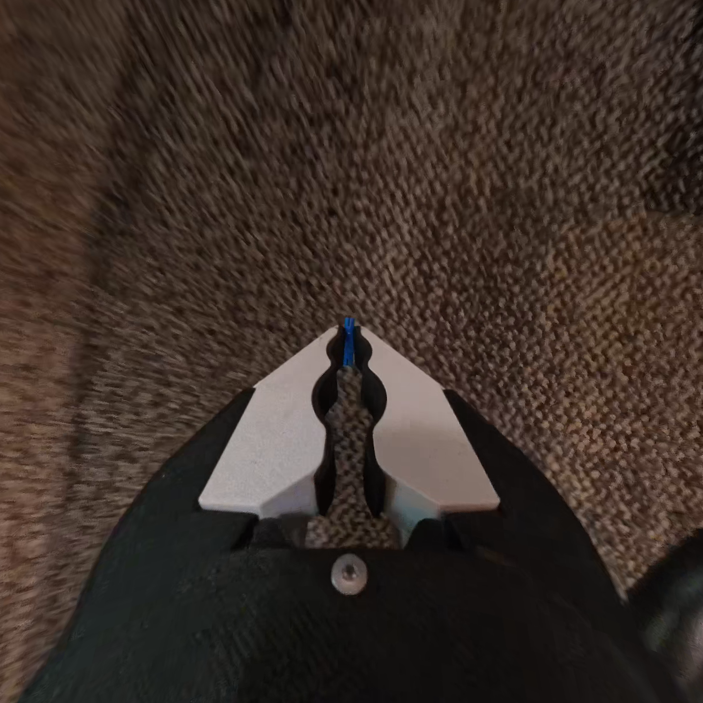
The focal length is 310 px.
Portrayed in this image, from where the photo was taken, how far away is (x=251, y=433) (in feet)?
0.259

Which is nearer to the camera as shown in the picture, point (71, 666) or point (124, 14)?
point (71, 666)

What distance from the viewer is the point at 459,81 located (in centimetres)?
20.1

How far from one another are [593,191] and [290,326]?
0.208m

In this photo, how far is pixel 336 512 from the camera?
20.7 centimetres

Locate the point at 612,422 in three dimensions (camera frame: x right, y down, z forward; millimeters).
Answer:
(163, 45, 195)

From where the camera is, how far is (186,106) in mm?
211

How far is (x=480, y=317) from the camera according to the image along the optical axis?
0.201 meters

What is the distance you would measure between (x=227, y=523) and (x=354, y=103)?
0.242 meters

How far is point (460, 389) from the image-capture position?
20.2 cm

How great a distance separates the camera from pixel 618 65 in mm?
195

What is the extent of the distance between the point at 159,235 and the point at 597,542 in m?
0.349

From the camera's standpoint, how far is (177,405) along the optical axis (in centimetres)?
21.3

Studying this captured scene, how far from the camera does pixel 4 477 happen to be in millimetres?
221

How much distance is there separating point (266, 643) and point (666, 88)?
32.1 centimetres

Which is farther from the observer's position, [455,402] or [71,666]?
[455,402]

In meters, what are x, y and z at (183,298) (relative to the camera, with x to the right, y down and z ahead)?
(-0.115, -0.036, 0.213)

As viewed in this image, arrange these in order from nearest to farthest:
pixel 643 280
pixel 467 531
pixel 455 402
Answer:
pixel 467 531 < pixel 455 402 < pixel 643 280

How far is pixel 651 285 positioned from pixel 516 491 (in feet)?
0.685

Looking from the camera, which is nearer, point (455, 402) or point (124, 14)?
point (455, 402)

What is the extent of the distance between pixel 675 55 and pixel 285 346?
0.296 m

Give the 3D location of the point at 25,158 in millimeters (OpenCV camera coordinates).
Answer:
(-227, -134, 217)

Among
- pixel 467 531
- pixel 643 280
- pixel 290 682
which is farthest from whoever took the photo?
pixel 643 280
